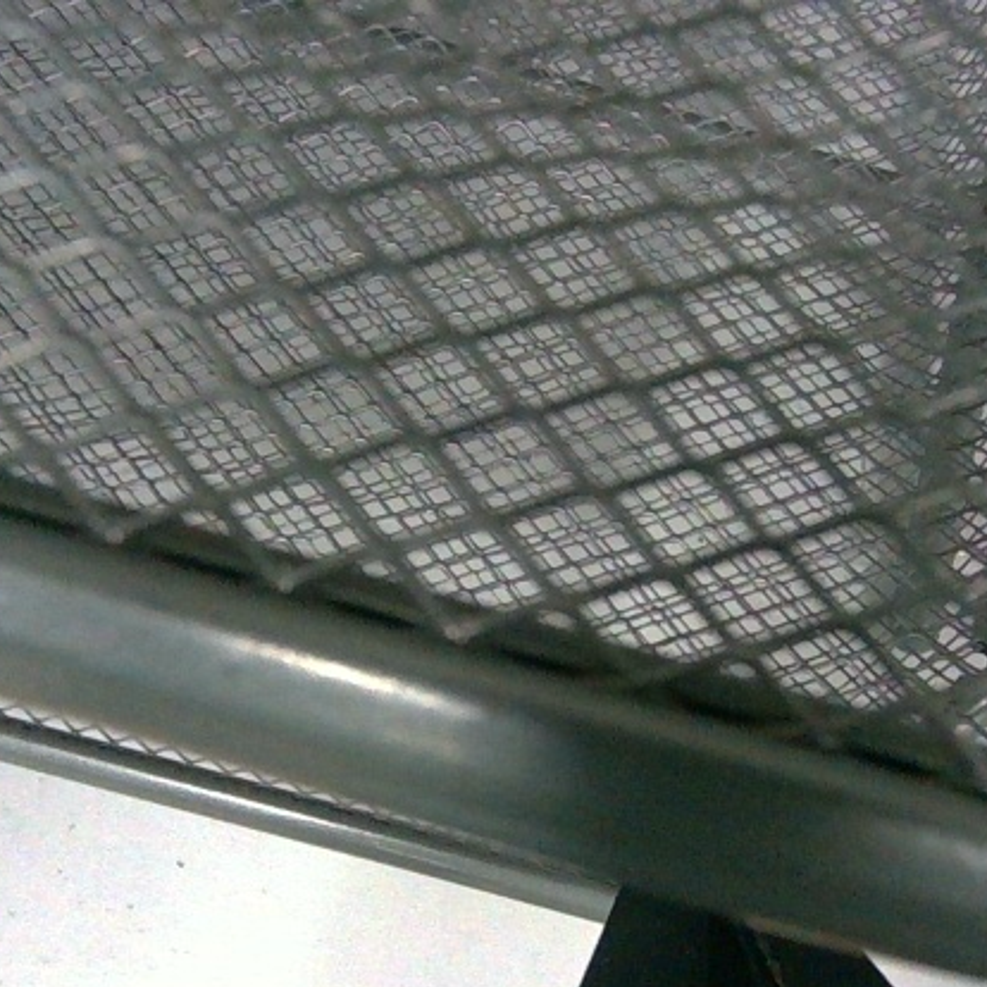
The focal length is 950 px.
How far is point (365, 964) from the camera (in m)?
0.168
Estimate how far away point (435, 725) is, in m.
0.062
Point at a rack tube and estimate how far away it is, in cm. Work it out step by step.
Position in the image: (408, 714)
Opposite edges: (542, 859), (588, 693)
Apparent size = √((588 − 542)² + (859 − 693)²) = 172 px
Physical size ≈ 1.2 cm
Depth = focal length × physical size ÷ apparent size = 950 × 1.2 ÷ 172 = 6.6 cm
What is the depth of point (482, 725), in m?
0.062
